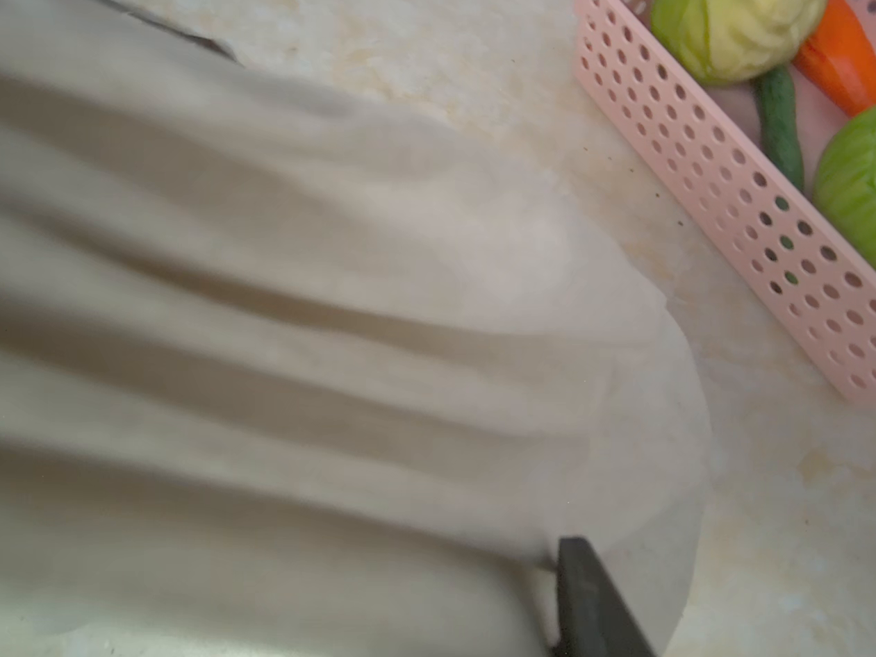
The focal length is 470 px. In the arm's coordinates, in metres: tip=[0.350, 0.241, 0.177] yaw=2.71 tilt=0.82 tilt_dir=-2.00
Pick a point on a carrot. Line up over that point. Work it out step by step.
Carrot: at (840, 64)
Where the gripper would land: (497, 501)
Offset right in the picture ≈ 0.213 m
Offset up in the picture ≈ 0.237 m
Picture right, in the arm's axes = (cos(yaw), sin(yaw)) = (cos(2.71), sin(2.71)) = (-0.908, 0.418)
Picture up, in the arm's axes = (-sin(yaw), cos(yaw)) = (-0.418, -0.908)
Move = offset right * picture right + offset up * picture up = 0.213 * (-0.908, 0.418) + 0.237 * (-0.418, -0.908) = (-0.292, -0.126) m
Goal = tip + move = (0.350, 0.241) + (-0.292, -0.126) = (0.058, 0.115) m
Length of the move = sqrt((-0.292)^2 + (-0.126)^2) = 0.318 m
Already lined up (within 0.02 m)? 0.318 >= 0.02, so no
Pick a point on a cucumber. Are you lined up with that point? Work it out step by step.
Cucumber: at (774, 90)
Where the gripper would land: (497, 501)
Offset right in the picture ≈ 0.171 m
Offset up in the picture ≈ 0.220 m
Picture right, in the arm's axes = (cos(yaw), sin(yaw)) = (cos(2.71), sin(2.71)) = (-0.908, 0.418)
Picture up, in the arm's axes = (-sin(yaw), cos(yaw)) = (-0.418, -0.908)
Move = offset right * picture right + offset up * picture up = 0.171 * (-0.908, 0.418) + 0.220 * (-0.418, -0.908) = (-0.247, -0.128) m
Goal = tip + move = (0.350, 0.241) + (-0.247, -0.128) = (0.103, 0.113) m
Length of the move = sqrt((-0.247)^2 + (-0.128)^2) = 0.278 m
Lined up (within 0.02 m)? 0.278 >= 0.02, so no
